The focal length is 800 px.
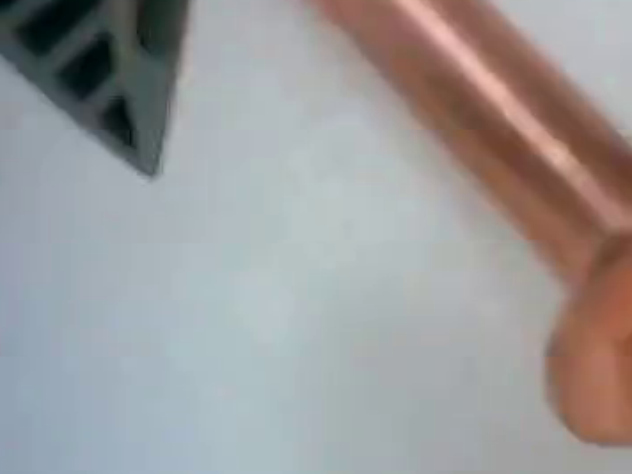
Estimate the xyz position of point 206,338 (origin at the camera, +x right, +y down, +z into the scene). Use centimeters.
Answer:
(-1.9, 1.8, 14.0)

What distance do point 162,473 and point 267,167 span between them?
5.6 centimetres

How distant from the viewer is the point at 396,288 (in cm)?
14.9

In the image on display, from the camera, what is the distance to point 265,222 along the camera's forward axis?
141 mm

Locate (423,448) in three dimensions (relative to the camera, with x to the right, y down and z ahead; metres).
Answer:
(0.021, 0.041, 0.154)

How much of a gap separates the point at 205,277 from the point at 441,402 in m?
0.052

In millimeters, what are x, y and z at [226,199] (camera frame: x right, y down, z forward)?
(-15, -6, 139)

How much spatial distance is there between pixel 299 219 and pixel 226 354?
0.088 ft

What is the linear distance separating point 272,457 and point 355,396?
1.9 cm

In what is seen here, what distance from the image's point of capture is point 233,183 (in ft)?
0.457

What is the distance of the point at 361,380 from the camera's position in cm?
14.9

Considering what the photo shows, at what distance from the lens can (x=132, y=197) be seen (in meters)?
0.135

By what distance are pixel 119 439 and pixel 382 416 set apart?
4.8cm

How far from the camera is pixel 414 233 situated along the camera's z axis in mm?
149

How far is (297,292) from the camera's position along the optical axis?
0.144 meters

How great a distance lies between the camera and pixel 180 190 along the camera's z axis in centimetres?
13.7

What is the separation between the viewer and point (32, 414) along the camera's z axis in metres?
0.133

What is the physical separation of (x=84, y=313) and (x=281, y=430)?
40mm
